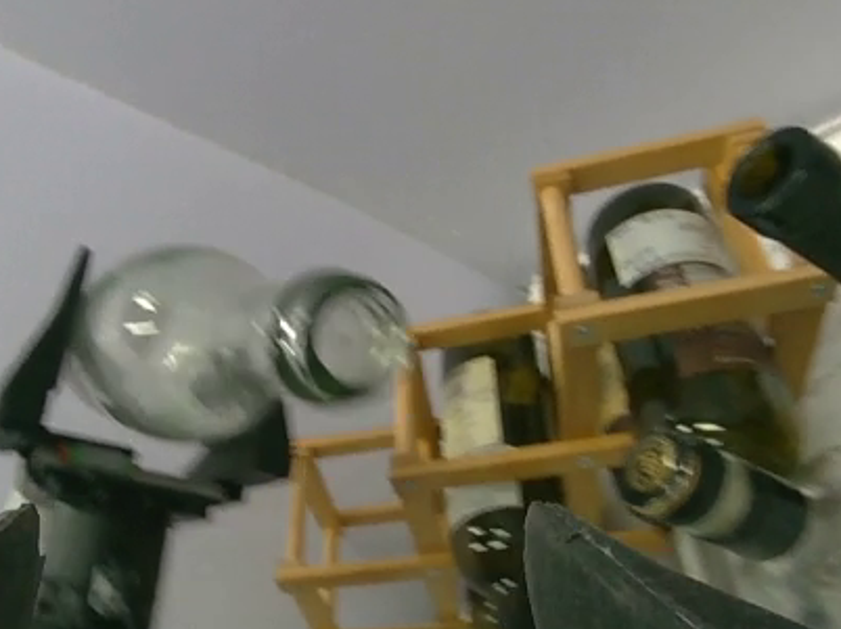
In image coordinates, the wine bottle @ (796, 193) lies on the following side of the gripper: right.
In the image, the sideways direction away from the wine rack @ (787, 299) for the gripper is left.
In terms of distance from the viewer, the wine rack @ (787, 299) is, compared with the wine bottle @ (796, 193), farther.
